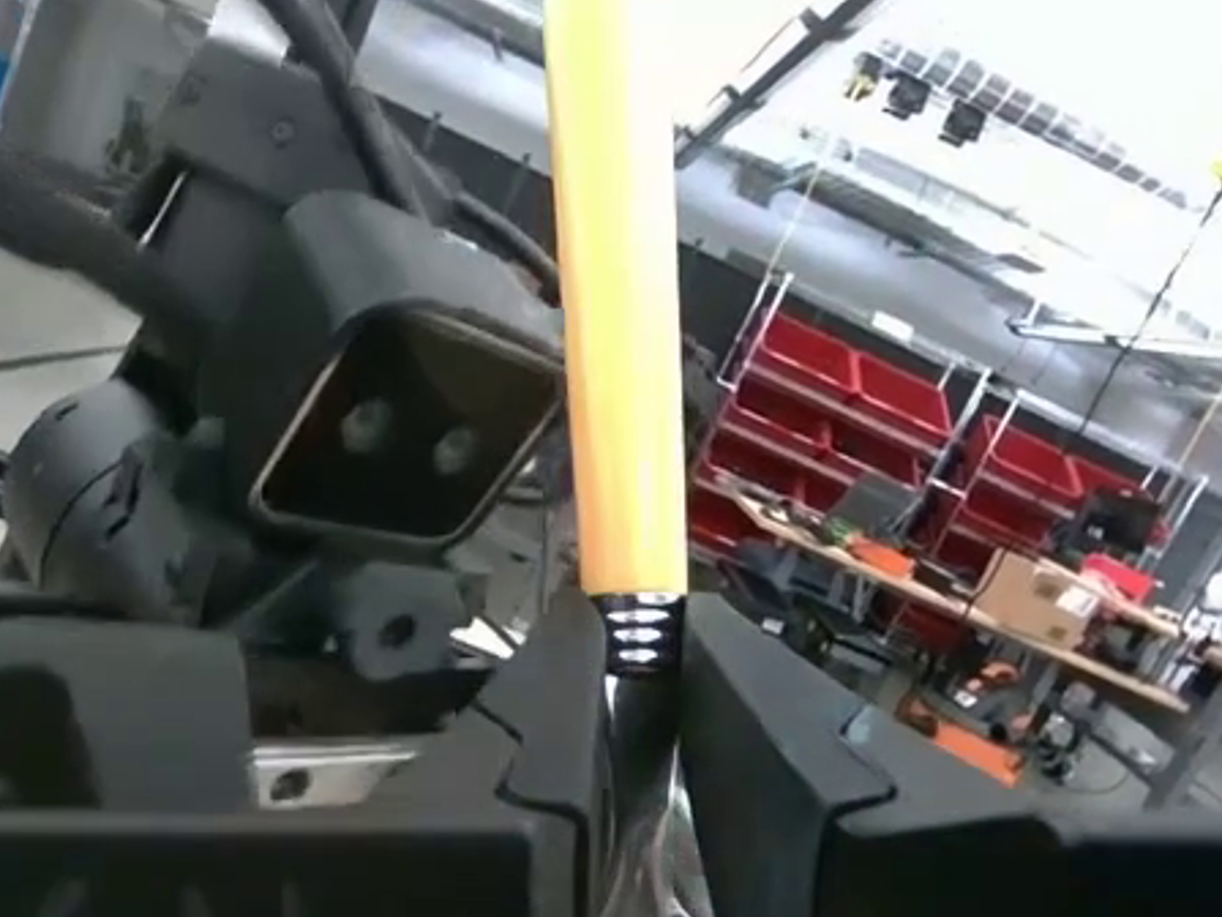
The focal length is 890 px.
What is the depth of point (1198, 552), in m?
4.59
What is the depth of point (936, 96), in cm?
419.4
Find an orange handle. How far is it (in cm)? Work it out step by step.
Location: (609, 282)
Endpoints: (563, 290), (674, 285)
Apparent size = √((674 - 563)² + (290 - 285)²) = 111 px
Real size ≈ 1.3 cm
Distance = focal length × real size / apparent size = 890 × 1.3 / 111 = 10.4 cm
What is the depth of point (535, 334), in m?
0.15
